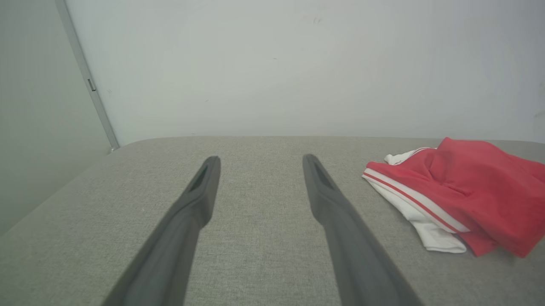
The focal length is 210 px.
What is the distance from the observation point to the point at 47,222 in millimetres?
271

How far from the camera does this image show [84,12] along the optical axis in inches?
20.98

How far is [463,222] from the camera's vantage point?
0.697ft

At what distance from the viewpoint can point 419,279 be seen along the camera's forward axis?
0.646 feet

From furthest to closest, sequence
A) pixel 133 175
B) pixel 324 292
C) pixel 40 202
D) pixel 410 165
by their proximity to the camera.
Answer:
1. pixel 40 202
2. pixel 133 175
3. pixel 410 165
4. pixel 324 292

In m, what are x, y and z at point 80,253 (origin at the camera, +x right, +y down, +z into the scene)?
(-0.216, 0.121, 0.226)

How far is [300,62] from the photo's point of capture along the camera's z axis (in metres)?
0.583

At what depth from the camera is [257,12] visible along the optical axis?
533 mm

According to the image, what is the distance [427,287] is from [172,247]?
9.61 inches

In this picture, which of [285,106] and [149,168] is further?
[285,106]

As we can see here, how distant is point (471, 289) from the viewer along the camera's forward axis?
0.608ft

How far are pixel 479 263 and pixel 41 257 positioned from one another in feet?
1.593

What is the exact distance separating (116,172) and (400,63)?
73.0cm

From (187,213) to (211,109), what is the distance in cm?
62.3

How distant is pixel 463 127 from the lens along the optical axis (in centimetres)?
64.7

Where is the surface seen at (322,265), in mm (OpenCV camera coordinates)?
(53, 121, 211)

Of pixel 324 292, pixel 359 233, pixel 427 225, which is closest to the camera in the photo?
pixel 359 233

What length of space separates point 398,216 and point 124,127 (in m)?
0.806

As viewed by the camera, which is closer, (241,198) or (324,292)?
(324,292)

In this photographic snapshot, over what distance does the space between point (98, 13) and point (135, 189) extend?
54.1 cm

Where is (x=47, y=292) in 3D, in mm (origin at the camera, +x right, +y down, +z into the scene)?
(-222, 145, 191)

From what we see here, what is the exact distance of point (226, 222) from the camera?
25.9 cm

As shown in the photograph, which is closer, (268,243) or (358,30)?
(268,243)
